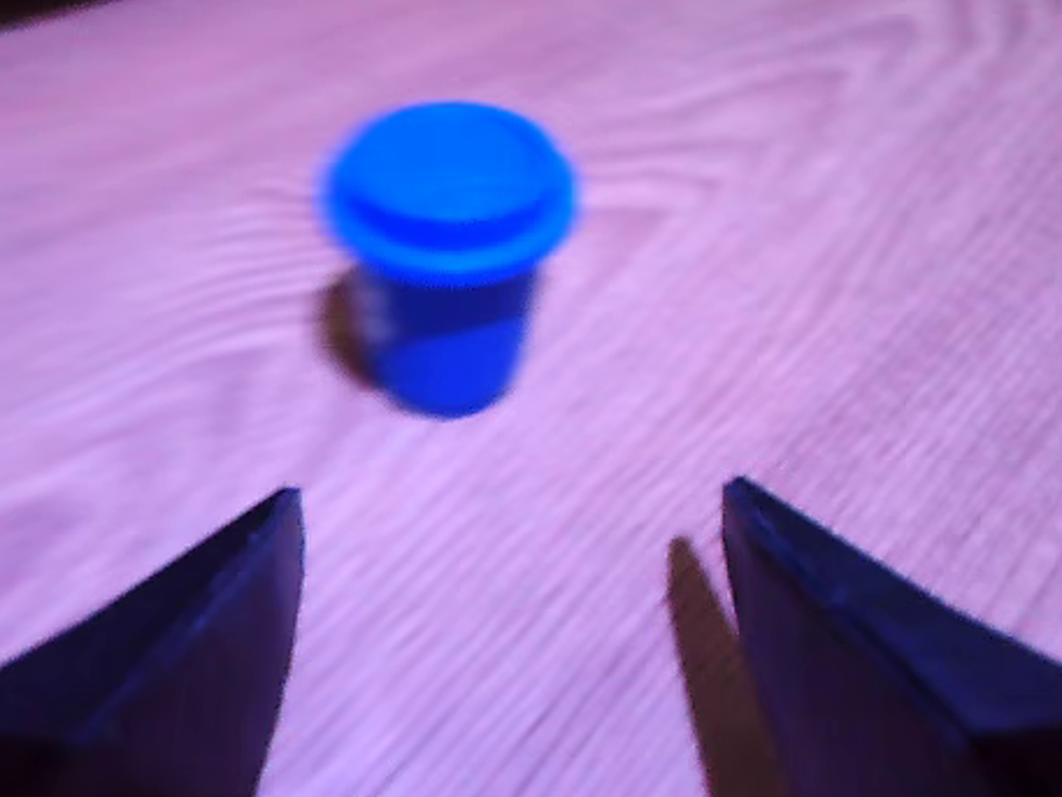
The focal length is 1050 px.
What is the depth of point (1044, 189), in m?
0.215
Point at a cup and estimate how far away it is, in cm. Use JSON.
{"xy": [447, 194], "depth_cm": 13.6}
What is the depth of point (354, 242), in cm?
13.7
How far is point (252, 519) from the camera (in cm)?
11.8
